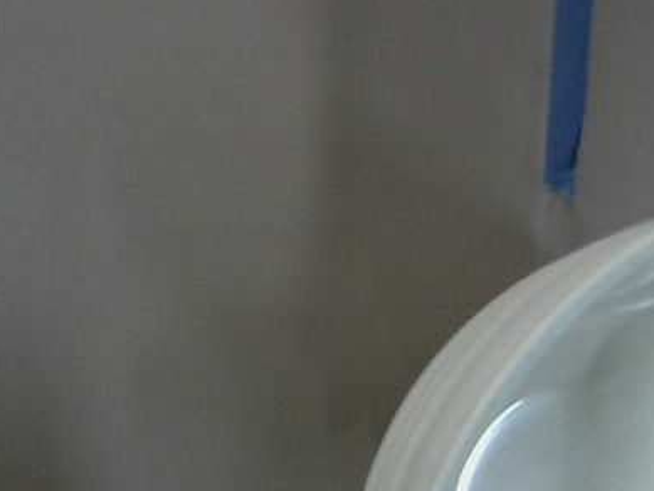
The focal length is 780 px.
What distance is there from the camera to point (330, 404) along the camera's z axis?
0.615 feet

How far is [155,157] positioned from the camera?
17.0 centimetres

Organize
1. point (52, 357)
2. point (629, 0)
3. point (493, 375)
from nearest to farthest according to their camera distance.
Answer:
point (493, 375) < point (52, 357) < point (629, 0)

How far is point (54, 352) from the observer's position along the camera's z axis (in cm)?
16.9

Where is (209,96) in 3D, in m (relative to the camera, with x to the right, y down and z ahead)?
(-0.026, -0.032, 0.171)

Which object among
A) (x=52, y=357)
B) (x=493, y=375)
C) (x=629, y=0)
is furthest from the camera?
(x=629, y=0)

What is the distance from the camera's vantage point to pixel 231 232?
0.176m

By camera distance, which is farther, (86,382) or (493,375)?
(86,382)

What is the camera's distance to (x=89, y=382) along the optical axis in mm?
172

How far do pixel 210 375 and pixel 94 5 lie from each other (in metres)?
0.084

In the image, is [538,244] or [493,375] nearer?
[493,375]

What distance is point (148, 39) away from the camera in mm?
166

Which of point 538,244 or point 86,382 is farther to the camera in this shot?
point 538,244

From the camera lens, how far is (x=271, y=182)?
0.581 feet

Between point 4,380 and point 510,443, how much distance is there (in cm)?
12.0

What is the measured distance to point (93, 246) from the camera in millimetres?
169

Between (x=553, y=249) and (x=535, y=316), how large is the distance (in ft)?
0.217

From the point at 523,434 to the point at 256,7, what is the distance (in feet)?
0.390

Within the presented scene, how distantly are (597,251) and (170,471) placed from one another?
10.6cm

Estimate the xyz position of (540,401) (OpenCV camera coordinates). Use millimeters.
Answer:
(52, 38, 191)

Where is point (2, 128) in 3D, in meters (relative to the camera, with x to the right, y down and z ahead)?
(-0.067, -0.024, 0.161)

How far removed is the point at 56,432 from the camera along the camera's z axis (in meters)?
0.171
